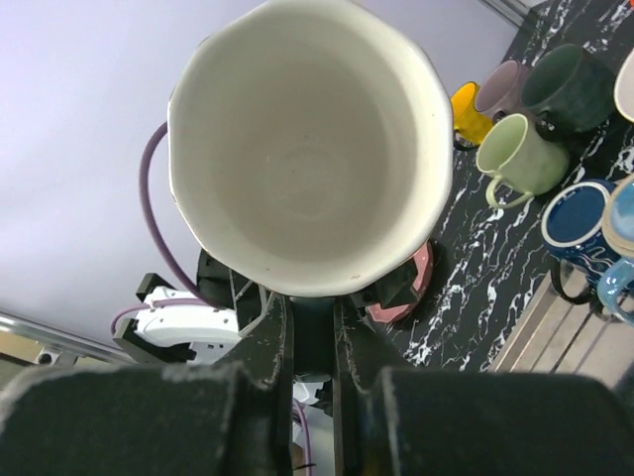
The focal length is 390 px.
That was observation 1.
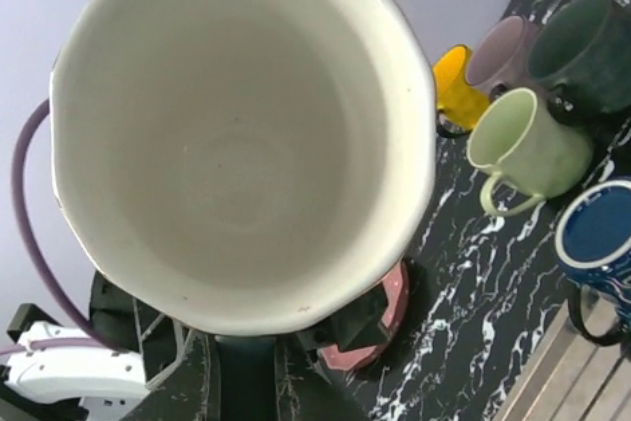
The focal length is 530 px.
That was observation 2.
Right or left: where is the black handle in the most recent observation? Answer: Right.
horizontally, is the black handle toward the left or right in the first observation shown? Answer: Right.
